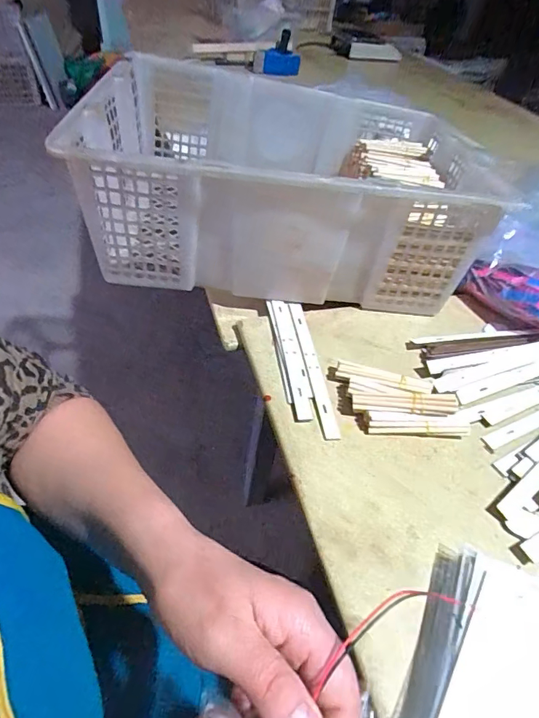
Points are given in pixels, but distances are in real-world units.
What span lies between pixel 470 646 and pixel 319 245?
1.247ft

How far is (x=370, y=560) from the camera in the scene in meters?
0.351

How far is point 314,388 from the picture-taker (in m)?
0.468

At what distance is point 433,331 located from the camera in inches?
21.83

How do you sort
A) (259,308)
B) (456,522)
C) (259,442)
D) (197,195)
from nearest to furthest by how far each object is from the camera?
(456,522), (197,195), (259,308), (259,442)

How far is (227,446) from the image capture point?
0.661m

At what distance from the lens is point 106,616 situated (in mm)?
401

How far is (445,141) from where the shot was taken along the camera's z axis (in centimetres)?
63.6

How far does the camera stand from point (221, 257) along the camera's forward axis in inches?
20.22

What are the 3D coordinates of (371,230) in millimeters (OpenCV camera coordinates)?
(111, -139, 479)

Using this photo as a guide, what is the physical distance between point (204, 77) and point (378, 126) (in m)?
0.289

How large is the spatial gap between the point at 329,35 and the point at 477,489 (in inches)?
92.89

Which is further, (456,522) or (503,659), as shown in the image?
(456,522)

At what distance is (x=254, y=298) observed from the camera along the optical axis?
55.4 centimetres

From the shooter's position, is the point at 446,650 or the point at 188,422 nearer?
the point at 446,650

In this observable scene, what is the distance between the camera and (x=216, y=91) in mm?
670

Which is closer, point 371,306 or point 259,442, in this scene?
point 371,306

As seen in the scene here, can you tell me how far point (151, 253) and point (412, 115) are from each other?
19.38 inches

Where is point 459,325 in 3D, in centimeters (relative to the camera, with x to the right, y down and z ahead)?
(24.2, -4.3, 56.4)

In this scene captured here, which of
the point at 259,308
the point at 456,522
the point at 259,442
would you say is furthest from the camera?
the point at 259,442

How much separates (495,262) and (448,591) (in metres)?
0.431

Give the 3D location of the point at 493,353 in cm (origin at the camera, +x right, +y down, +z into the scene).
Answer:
(25.9, -0.6, 51.4)

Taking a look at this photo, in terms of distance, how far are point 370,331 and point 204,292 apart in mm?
211
